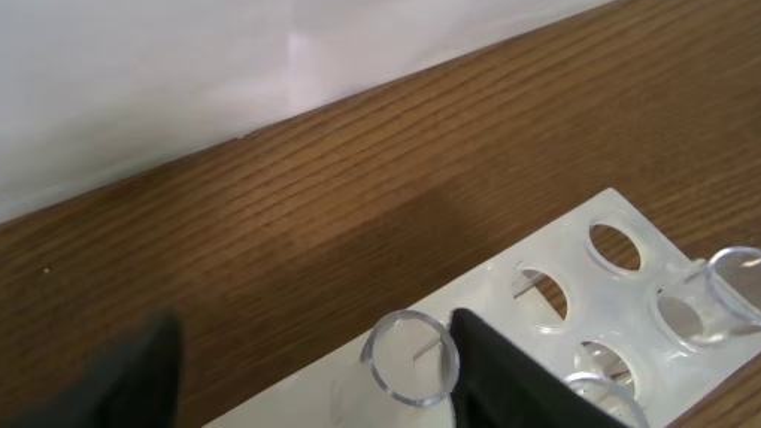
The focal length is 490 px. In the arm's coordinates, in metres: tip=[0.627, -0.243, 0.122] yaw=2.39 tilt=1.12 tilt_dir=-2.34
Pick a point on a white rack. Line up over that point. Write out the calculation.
White rack: pixel (590, 287)
Going straight down, the gripper lands: below the picture
Error right in the picture ≈ 0.074 m
Error up in the picture ≈ 0.025 m
Picture right, in the arm's axes = (cos(yaw), sin(yaw)) = (cos(2.39), sin(2.39)) = (-0.731, 0.683)
Picture up, in the arm's axes = (-sin(yaw), cos(yaw)) = (-0.683, -0.731)
Move = error right · picture right + error up · picture up = 0.074 · (-0.731, 0.683) + 0.025 · (-0.683, -0.731) = (-0.071, 0.032) m
New position = tip + move = (0.627, -0.243) + (-0.071, 0.032) = (0.556, -0.211) m
Distance to move = √((-0.071)² + 0.032²) = 0.078 m
Already lined up (within 0.02 m)? 0.078 ≥ 0.02, so no
